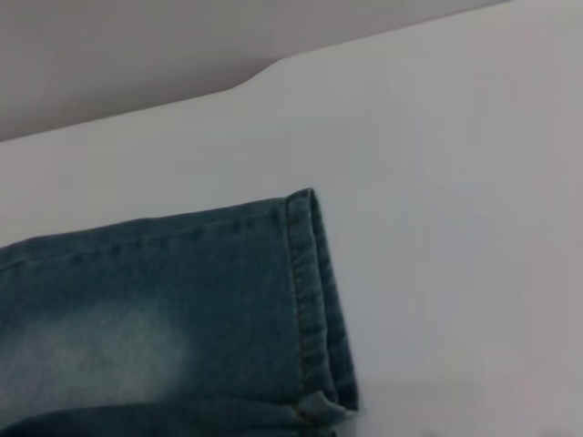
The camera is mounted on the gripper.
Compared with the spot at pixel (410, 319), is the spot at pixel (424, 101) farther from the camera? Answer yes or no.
yes
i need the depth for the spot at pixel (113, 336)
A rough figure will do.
The spot at pixel (113, 336) sits about 14 inches away.
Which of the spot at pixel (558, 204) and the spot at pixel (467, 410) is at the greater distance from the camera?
Farther: the spot at pixel (558, 204)
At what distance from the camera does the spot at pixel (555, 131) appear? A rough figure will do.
13 inches.
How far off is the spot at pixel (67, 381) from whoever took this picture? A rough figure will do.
The depth is 13 inches.
